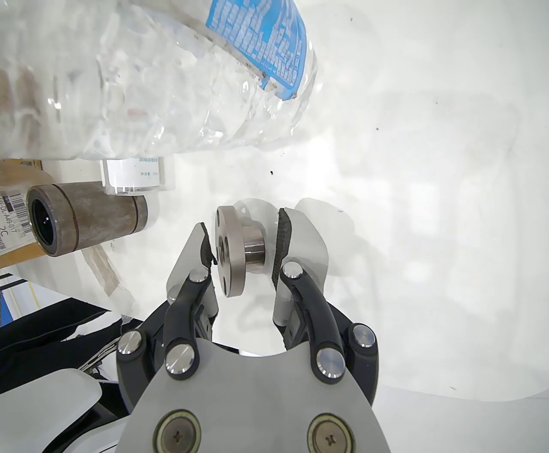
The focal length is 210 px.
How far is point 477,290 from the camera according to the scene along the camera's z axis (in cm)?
9.9

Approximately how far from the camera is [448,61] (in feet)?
0.28

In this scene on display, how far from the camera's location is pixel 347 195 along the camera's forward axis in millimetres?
117

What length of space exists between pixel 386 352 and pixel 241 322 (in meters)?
0.11

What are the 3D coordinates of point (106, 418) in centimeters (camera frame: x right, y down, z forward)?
(-27.2, 34.5, 33.2)

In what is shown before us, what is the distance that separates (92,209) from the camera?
0.15 meters

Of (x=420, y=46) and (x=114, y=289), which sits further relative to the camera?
(x=114, y=289)

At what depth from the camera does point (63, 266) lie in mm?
303

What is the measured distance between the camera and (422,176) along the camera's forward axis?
10.0cm

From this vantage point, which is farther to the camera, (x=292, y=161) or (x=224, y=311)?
(x=224, y=311)

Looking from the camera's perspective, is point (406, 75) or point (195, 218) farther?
point (195, 218)

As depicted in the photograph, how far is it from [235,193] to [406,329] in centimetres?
14.0

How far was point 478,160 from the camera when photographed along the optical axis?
88mm

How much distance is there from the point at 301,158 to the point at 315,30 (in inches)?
2.68

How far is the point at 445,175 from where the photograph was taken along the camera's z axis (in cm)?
9.6

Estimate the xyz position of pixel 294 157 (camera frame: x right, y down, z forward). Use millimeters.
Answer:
(19, -38, 125)

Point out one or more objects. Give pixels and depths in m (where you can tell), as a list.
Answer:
- dark metal sleeve (85, 213): 0.144 m
- crushed clear water bottle (150, 78)
- small metal flange (234, 257)
- small white bottle (137, 173): 0.147 m

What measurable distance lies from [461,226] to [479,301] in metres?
0.04
